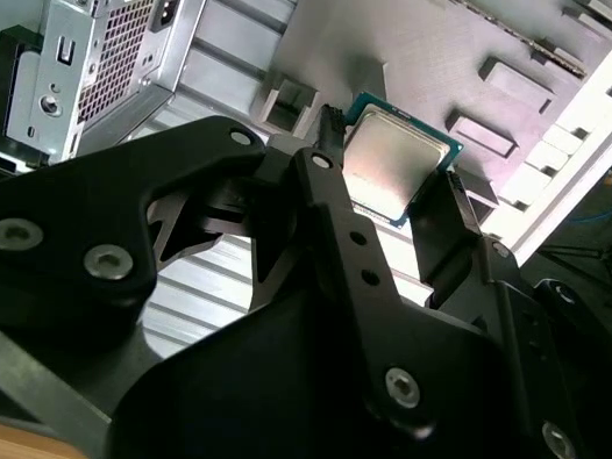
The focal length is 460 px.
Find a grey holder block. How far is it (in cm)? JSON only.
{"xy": [498, 73], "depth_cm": 33.6}
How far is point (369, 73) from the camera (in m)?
0.334
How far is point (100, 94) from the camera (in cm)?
25.8
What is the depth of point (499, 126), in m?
0.368
